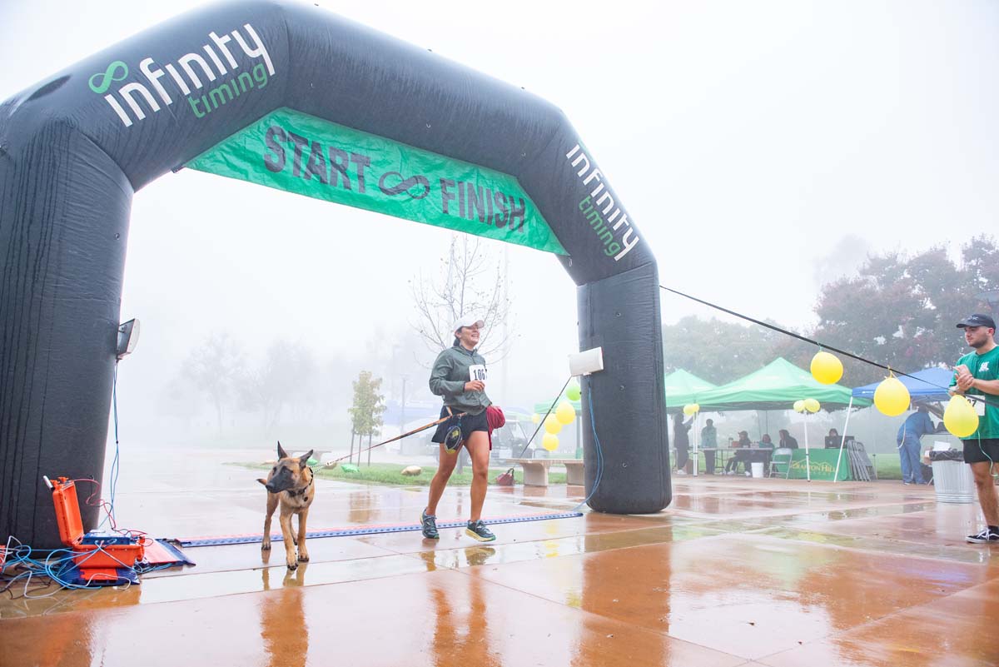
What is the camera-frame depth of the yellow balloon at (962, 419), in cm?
520.7
